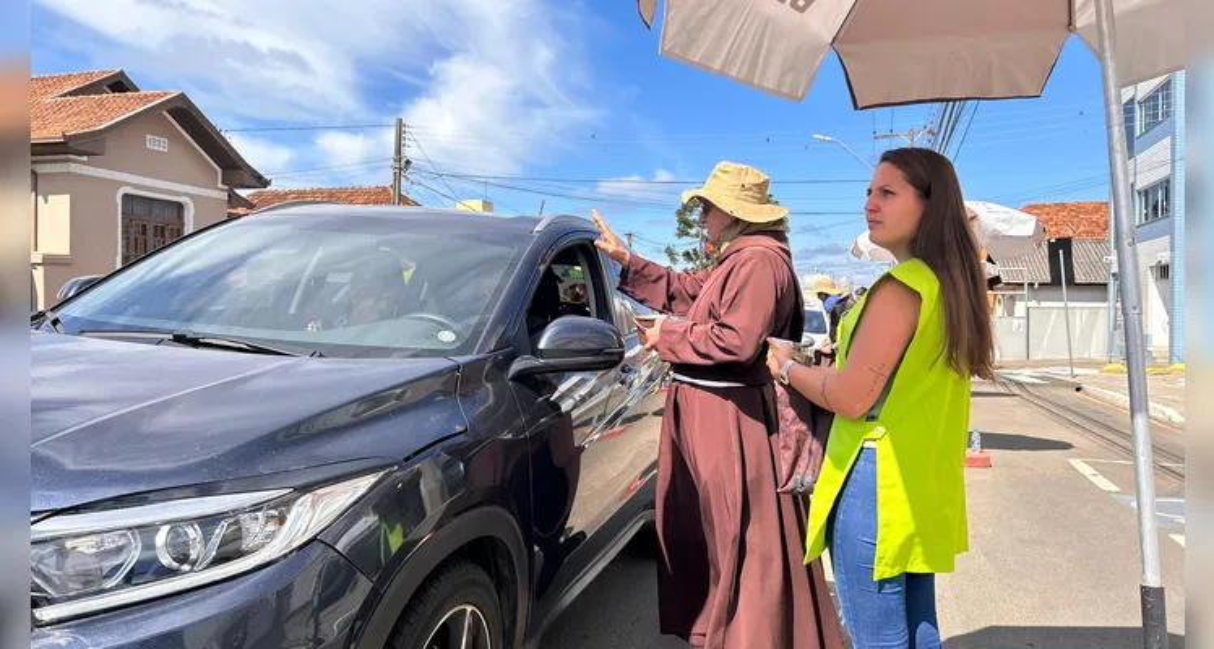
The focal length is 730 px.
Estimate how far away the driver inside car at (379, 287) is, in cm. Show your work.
Endpoints: (380, 249), (380, 321)
Actual size ~ 25.6 cm
Size in the image = 321 - 249 = 72 px
Distance from the camera = focal length * actual size / size in the image = 730 * 25.6 / 72 = 259.6 cm
